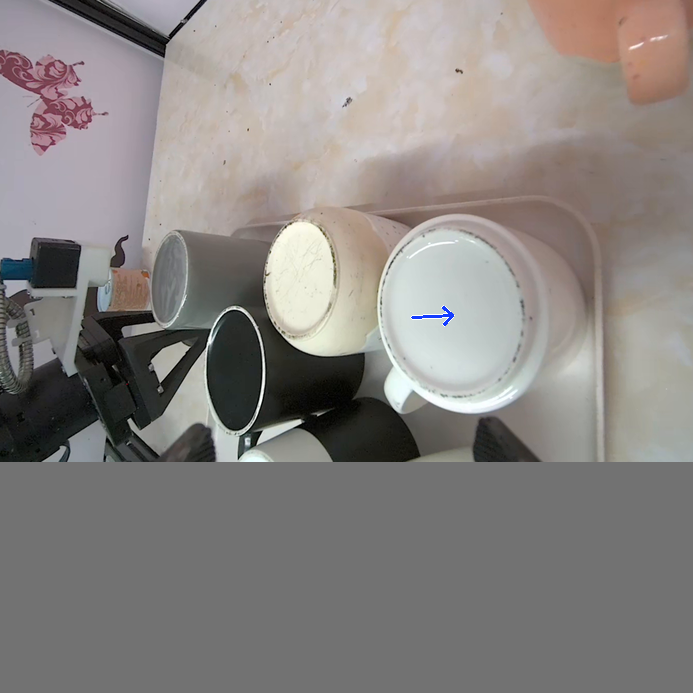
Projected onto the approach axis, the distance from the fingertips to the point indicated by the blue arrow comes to 6.1cm.
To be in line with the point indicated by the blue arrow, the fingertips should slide 5.0cm to the right.
